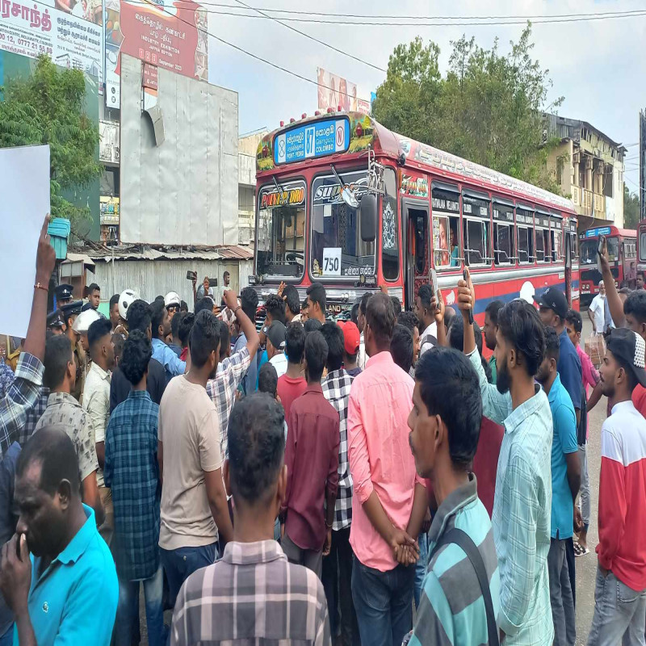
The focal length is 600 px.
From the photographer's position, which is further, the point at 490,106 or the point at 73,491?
the point at 490,106

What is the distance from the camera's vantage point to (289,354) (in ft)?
12.8

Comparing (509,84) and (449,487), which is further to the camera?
(509,84)

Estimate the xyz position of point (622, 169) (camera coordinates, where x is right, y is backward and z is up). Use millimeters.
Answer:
(27287, -54281, 13957)

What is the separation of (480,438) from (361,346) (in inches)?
81.7

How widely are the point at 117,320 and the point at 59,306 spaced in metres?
2.09

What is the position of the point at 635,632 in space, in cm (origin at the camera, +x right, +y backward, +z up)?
(162, -308, -160)

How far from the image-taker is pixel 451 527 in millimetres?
1626

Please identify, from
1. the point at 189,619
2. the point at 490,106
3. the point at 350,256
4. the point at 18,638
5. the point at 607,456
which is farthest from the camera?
the point at 490,106

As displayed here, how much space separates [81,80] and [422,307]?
47.3ft

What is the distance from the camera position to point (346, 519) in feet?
11.4

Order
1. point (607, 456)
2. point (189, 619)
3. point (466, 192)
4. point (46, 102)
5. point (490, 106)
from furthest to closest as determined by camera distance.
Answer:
point (490, 106), point (46, 102), point (466, 192), point (607, 456), point (189, 619)

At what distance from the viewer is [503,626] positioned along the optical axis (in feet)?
6.90

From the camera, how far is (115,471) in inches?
130

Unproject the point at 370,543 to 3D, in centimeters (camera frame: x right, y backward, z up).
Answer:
(23, -290, -107)

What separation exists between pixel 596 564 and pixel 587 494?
21.6 inches

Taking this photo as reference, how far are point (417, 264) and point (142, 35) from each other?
4160 cm

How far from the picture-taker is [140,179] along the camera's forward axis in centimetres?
1938

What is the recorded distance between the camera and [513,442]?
2.28 meters

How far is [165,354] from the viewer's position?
189 inches

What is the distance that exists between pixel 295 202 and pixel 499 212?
15.4ft

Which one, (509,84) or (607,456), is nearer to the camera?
(607,456)

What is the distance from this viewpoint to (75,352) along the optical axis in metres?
3.51
